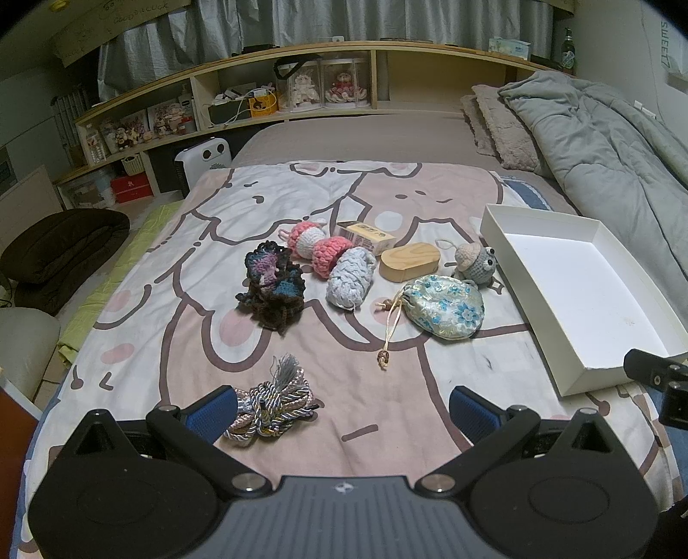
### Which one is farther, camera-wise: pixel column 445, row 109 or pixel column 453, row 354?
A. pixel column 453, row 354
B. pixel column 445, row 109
B

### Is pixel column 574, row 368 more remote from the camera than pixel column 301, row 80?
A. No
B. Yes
A

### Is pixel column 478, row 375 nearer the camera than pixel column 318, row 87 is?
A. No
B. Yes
B

